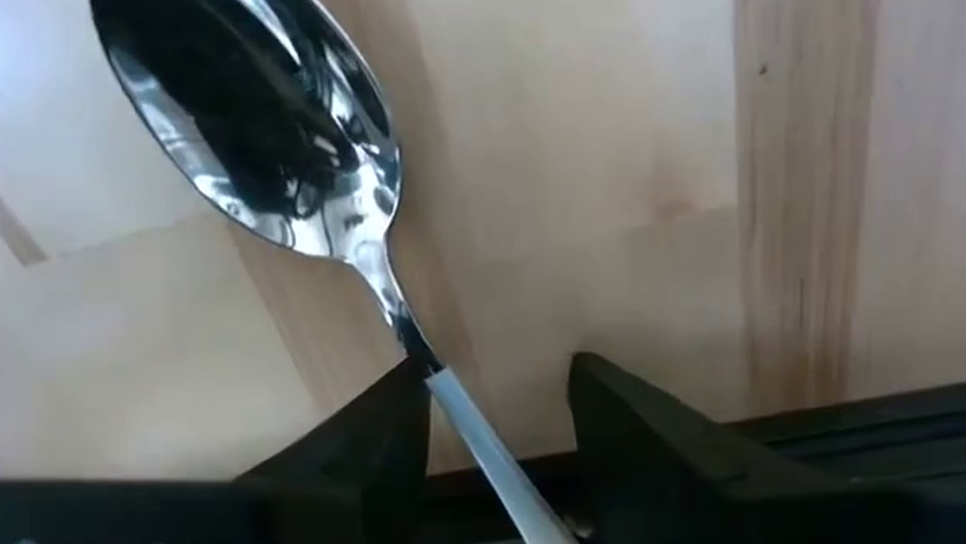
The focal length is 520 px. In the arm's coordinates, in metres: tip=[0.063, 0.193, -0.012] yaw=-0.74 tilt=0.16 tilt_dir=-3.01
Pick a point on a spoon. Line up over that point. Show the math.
Spoon: at (245, 78)
Going straight down, the gripper lands at: (503, 339)
Offset right in the picture ≈ -0.043 m
Offset up in the picture ≈ 0.059 m
Picture right, in the arm's axes = (cos(yaw), sin(yaw)) = (cos(-0.74), sin(-0.74)) = (0.738, -0.674)
Picture up, in the arm's axes = (-sin(yaw), cos(yaw)) = (0.674, 0.738)
Move = offset right × picture right + offset up × picture up = -0.043 × (0.738, -0.674) + 0.059 × (0.674, 0.738) = (0.008, 0.073) m
Target = tip + move = (0.063, 0.193) + (0.008, 0.073) = (0.071, 0.266) m
Distance to move = √(0.008² + 0.073²) = 0.073 m
Lined up to begin with (within 0.02 m)? 0.073 ≥ 0.02, so no
